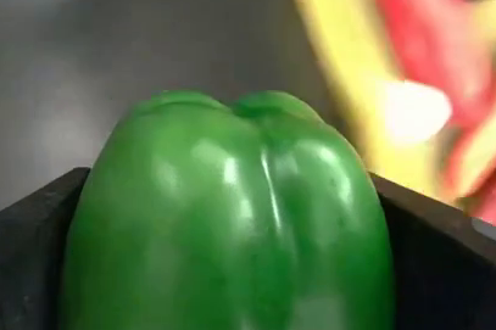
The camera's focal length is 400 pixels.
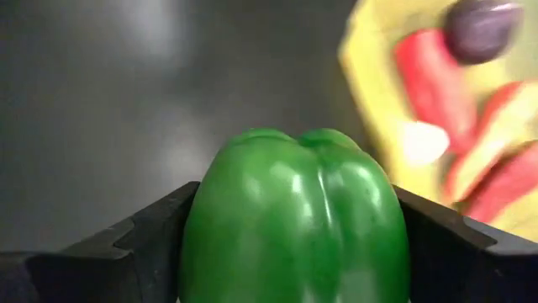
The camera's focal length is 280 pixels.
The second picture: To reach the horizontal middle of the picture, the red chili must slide left.
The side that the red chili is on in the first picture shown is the right.
